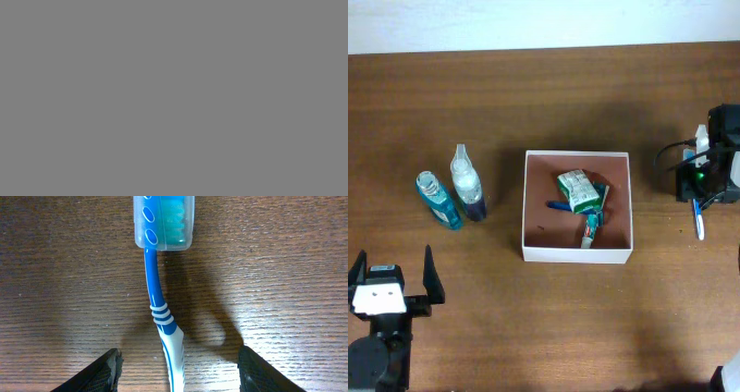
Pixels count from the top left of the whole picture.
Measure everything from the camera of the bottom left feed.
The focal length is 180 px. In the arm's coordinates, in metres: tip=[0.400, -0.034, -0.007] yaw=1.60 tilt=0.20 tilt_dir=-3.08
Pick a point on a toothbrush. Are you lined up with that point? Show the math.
Toothbrush: at (160, 312)
Spot straight below the gripper: (171, 358)
Offset right in the image ≈ -0.005 m
Offset up in the image ≈ 0.027 m
Image right, in the arm's axes = (cos(yaw), sin(yaw)) = (cos(1.60), sin(1.60)) = (-0.029, 1.000)
Image up, in the arm's axes = (-sin(yaw), cos(yaw)) = (-1.000, -0.029)
Move = offset right · image right + offset up · image up = -0.005 · (-0.029, 1.000) + 0.027 · (-1.000, -0.029) = (-0.027, -0.006) m
Goal = tip + move = (0.400, -0.034) + (-0.027, -0.006) = (0.373, -0.040) m
Distance to move = √((-0.027)² + (-0.006)²) = 0.028 m
Lined up (within 0.02 m)? 0.028 ≥ 0.02, so no
